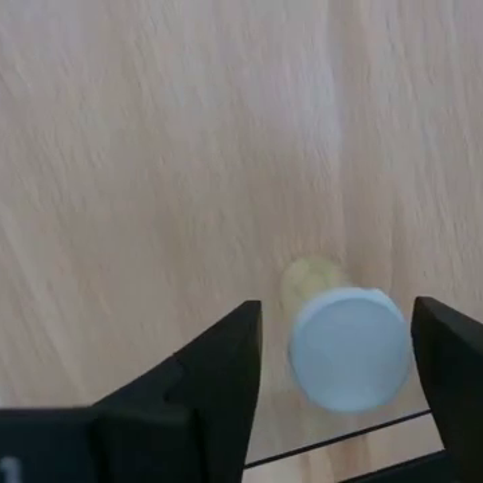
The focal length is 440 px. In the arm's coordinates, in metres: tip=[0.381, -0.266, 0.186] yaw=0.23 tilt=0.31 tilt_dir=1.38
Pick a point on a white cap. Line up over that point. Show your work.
White cap: pixel (348, 345)
Where the gripper would land: (338, 319)
Error right in the picture ≈ -0.001 m
Error up in the picture ≈ -0.001 m
Picture right, in the arm's axes = (cos(yaw), sin(yaw)) = (cos(0.23), sin(0.23)) = (0.974, 0.228)
Picture up, in the arm's axes = (-sin(yaw), cos(yaw)) = (-0.228, 0.974)
Move = error right × picture right + error up × picture up = -0.001 × (0.974, 0.228) + (-0.001) × (-0.228, 0.974) = (-0.001, -0.001) m
Target = tip + move = (0.381, -0.266) + (-0.001, -0.001) = (0.380, -0.267) m
Distance to move = √((-0.001)² + (-0.001)²) = 0.001 m
Already lined up (within 0.02 m)? 0.001 < 0.02, so yes
